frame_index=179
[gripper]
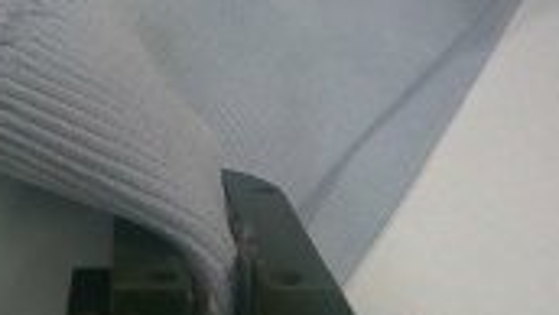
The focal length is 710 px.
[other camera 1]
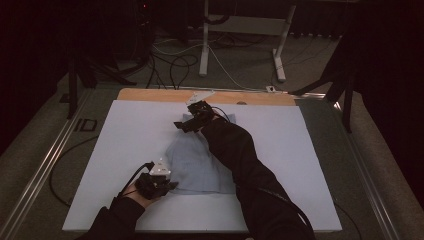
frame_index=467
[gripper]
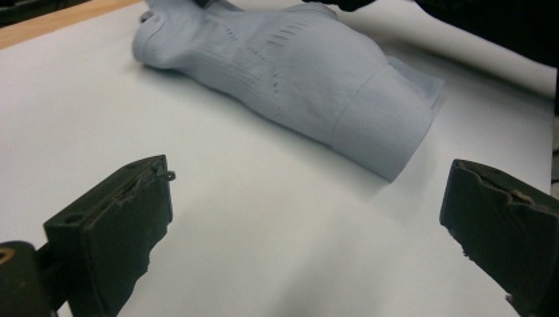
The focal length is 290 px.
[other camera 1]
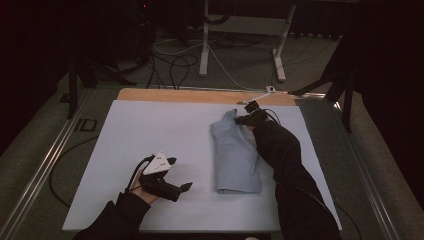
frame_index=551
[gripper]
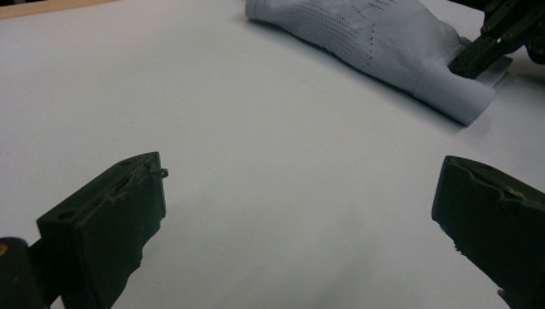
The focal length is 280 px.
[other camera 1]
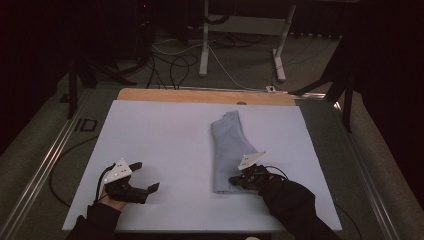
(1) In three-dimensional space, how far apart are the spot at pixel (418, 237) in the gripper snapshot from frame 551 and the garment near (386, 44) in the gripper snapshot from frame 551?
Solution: roughly 18.3 centimeters
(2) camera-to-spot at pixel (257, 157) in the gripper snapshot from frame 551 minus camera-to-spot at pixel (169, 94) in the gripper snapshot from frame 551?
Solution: roughly -3.8 centimeters
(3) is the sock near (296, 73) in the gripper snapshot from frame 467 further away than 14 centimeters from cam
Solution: yep
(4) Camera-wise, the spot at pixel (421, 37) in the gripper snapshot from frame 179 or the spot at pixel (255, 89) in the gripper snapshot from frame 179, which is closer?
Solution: the spot at pixel (255, 89) in the gripper snapshot from frame 179
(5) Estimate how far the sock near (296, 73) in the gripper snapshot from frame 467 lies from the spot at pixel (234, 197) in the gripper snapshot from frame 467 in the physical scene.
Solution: roughly 10.8 centimeters
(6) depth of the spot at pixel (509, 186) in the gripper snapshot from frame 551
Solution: roughly 6.9 centimeters
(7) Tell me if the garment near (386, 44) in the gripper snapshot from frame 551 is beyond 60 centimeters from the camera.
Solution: nope
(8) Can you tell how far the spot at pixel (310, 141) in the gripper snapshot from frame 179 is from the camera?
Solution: roughly 12.9 centimeters
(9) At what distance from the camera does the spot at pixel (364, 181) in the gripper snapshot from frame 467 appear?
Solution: roughly 21.7 centimeters
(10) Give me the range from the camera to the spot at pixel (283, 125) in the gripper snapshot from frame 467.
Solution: roughly 25.1 centimeters
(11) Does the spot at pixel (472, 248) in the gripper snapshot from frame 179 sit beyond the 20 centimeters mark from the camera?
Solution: nope
